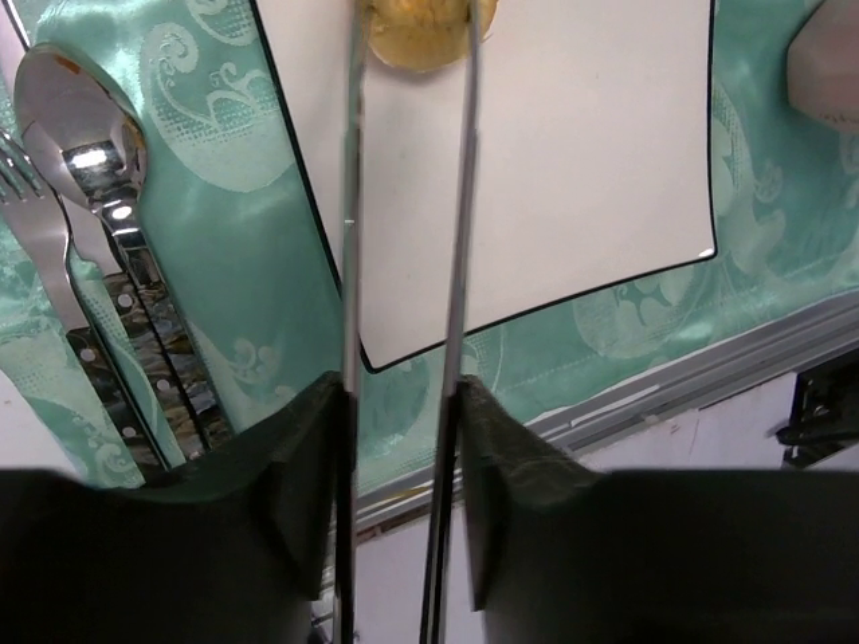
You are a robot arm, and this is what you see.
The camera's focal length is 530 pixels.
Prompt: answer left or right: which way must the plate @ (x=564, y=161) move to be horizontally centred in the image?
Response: Left

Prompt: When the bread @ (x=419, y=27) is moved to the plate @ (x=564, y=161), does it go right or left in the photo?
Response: Right

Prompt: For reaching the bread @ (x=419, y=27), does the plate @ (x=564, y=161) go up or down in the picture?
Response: Up

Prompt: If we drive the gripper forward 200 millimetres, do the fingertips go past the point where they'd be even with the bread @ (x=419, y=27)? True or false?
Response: True

